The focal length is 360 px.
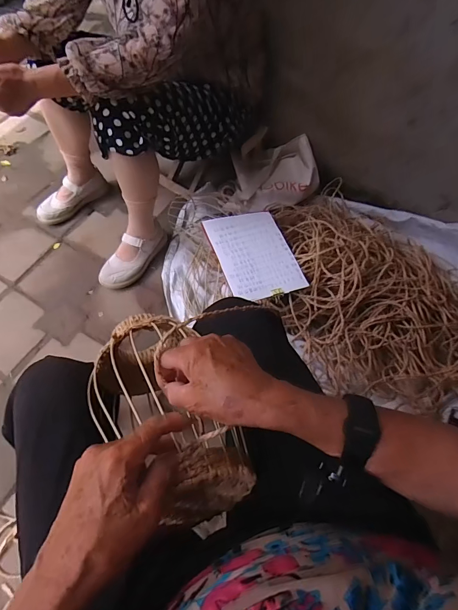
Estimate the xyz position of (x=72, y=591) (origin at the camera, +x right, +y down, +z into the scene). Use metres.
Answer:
(-0.096, 0.176, 0.222)

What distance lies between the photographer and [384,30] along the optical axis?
837mm

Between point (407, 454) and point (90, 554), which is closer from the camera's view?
point (90, 554)

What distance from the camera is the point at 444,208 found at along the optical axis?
111.3 centimetres

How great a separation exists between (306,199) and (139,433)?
1084 mm

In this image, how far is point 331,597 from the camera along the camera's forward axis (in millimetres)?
226

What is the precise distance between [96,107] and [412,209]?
976 mm

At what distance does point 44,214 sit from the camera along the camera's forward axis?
114.4 cm

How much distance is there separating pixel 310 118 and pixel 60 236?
861 millimetres

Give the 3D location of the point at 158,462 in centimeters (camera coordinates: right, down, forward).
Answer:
(-5.8, 12.8, 29.5)

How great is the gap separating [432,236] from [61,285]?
1.148 metres

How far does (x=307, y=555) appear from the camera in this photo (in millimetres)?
269

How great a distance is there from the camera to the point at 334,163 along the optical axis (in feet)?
3.864

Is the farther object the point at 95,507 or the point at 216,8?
the point at 216,8

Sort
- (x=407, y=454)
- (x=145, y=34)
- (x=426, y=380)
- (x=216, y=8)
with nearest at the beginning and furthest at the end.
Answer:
(x=407, y=454) < (x=145, y=34) < (x=216, y=8) < (x=426, y=380)

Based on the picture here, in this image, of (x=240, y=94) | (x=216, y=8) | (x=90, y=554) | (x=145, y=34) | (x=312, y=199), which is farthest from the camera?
(x=312, y=199)

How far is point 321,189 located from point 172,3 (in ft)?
2.335

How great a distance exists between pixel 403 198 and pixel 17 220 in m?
1.263

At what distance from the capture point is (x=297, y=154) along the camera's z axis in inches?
46.38

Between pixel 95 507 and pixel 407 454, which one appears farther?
pixel 407 454

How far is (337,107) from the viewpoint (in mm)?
1028

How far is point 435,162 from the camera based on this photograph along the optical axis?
1006 mm

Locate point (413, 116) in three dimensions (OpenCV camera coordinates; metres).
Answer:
(0.485, -0.495, 0.946)
